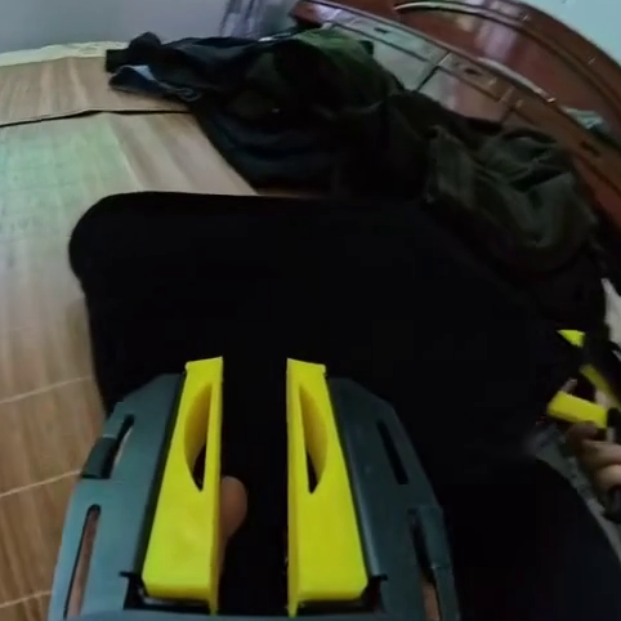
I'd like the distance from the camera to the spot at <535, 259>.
58.9 centimeters.
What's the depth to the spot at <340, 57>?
61.7 centimeters.
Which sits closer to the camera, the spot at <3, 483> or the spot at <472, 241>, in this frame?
The spot at <3, 483>.
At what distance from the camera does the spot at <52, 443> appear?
22.7 centimeters.
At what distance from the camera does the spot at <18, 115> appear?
57.7 centimeters.
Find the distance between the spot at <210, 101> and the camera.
78.9 centimeters.
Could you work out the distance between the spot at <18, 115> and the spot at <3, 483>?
80.5 centimeters.
